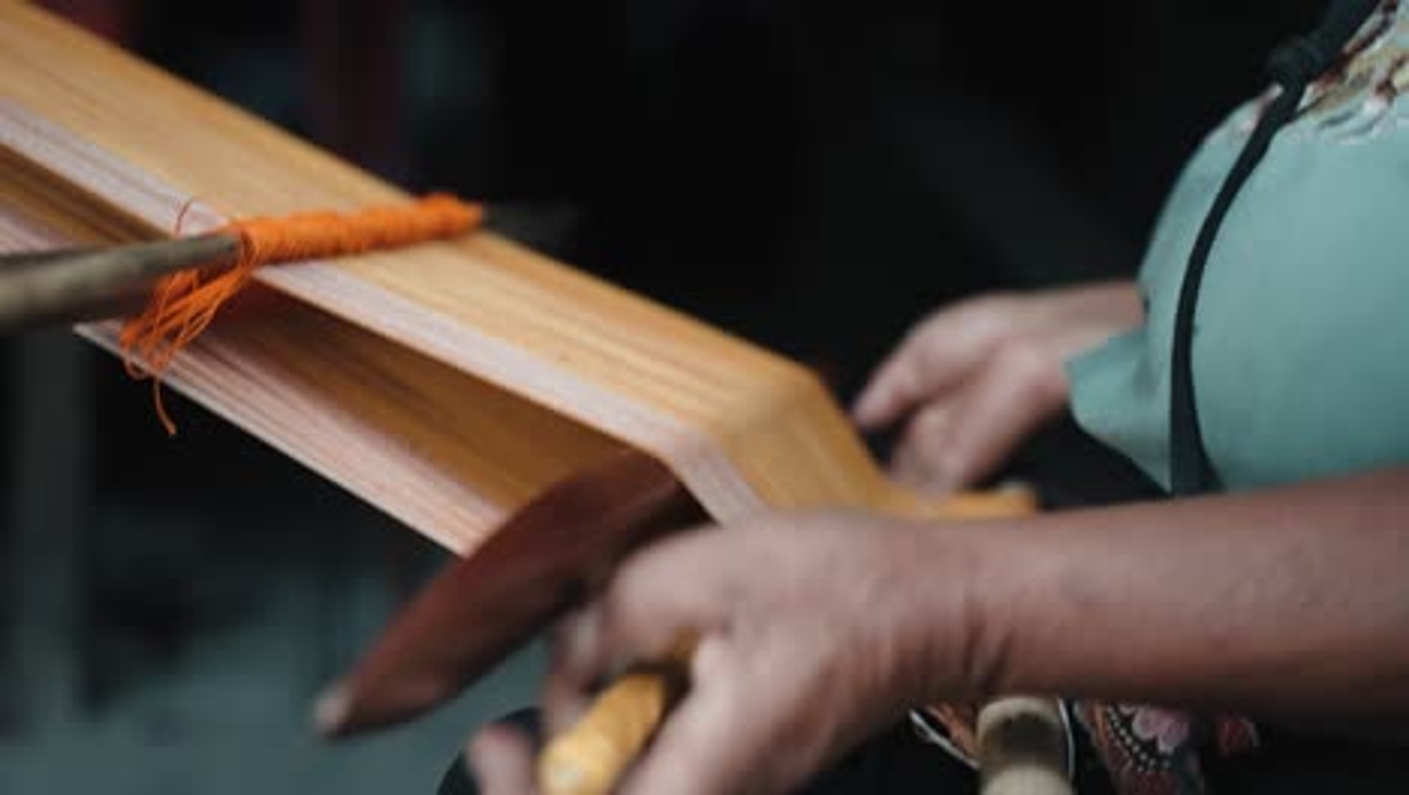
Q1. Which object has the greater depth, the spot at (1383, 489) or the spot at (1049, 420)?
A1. The spot at (1049, 420).

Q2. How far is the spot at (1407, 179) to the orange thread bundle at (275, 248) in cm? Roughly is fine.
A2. 44 cm.

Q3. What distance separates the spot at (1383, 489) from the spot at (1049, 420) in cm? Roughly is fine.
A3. 48 cm.

